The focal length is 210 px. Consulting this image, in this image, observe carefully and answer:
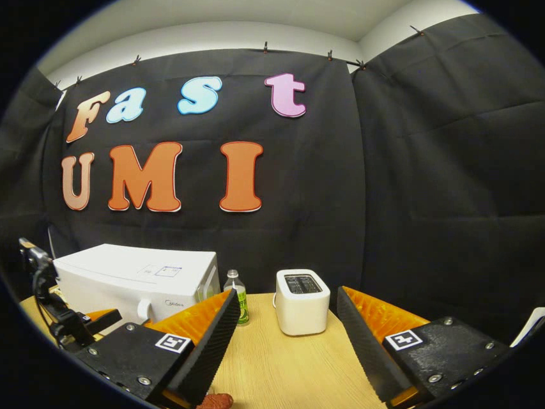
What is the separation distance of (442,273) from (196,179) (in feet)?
3.365

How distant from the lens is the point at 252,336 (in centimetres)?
45.2

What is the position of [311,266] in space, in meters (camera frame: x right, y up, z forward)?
(0.169, -0.310, 0.855)

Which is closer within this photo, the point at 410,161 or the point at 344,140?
the point at 410,161

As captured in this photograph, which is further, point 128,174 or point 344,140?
point 344,140

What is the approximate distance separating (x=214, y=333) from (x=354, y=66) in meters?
1.492

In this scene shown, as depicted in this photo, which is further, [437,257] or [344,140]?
[344,140]

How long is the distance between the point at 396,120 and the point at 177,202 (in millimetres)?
1030

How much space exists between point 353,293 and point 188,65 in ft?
3.832

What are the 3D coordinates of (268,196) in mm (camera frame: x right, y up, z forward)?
(-16, 36, 825)

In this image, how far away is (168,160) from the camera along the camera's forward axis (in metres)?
0.740

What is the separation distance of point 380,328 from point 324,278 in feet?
2.831

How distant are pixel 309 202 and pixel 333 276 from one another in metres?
0.409

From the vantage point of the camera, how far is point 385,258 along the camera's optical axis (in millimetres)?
779

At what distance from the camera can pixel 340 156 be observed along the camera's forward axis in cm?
88.4

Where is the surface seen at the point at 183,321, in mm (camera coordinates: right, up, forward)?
(-55, -79, 95)

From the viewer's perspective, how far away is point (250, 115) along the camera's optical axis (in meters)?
0.806

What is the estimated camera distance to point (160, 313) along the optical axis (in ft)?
0.948

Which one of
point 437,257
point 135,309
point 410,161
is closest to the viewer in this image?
point 135,309

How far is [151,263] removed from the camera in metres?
0.428

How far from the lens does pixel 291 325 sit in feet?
1.444

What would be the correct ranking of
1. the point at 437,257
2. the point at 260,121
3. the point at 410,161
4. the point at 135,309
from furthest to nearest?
1. the point at 260,121
2. the point at 410,161
3. the point at 437,257
4. the point at 135,309

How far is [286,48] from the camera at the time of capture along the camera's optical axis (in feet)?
3.243
